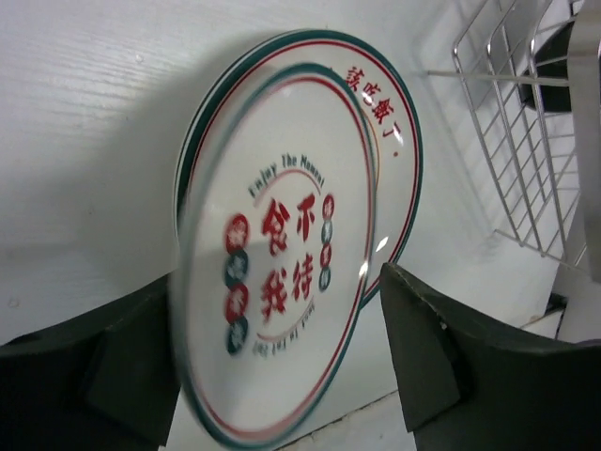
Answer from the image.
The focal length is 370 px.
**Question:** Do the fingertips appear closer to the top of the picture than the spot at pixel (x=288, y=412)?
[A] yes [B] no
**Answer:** [A] yes

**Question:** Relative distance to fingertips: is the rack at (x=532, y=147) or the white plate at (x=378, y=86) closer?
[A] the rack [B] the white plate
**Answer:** [B] the white plate

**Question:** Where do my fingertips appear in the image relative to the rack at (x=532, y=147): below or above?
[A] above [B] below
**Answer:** [B] below

